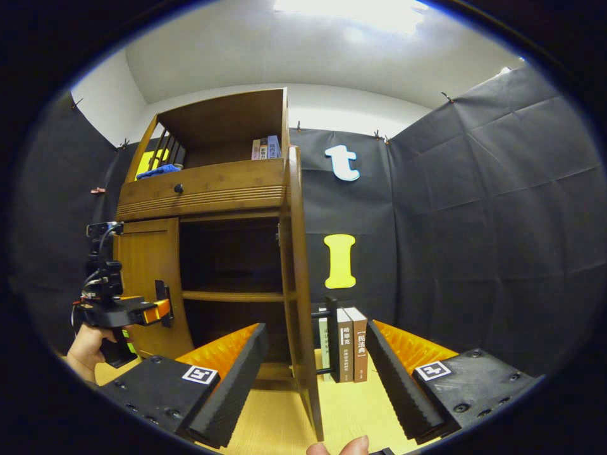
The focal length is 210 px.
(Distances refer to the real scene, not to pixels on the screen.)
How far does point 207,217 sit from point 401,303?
3.488 ft

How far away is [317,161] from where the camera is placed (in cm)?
114.5

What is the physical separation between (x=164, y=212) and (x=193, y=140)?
0.64m

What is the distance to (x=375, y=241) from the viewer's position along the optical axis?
1076mm

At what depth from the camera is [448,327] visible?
63.6 centimetres

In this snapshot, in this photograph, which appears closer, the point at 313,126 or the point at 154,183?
the point at 154,183

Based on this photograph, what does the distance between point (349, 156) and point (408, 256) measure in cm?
76.4

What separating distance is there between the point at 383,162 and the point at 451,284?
946mm

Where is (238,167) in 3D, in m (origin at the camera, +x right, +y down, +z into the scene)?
(-0.175, -0.180, 0.498)

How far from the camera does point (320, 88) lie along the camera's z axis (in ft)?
5.14

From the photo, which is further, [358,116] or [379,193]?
[358,116]

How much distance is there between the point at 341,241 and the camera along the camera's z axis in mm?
1054

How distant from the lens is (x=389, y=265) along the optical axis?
105.4 cm

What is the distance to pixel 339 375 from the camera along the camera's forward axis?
462 millimetres

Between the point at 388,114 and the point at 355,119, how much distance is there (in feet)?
1.40

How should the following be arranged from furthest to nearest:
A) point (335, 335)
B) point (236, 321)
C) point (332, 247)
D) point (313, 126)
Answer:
point (313, 126) > point (332, 247) > point (236, 321) > point (335, 335)

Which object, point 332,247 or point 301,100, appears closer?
point 332,247

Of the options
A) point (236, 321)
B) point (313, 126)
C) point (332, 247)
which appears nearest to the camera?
point (236, 321)

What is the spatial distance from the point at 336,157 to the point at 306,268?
1152 mm

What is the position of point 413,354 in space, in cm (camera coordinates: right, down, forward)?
(5.8, 7.8, 7.7)

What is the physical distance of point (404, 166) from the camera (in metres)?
1.07

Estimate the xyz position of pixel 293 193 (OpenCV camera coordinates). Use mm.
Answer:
(-8, -33, 171)

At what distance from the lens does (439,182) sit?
820mm
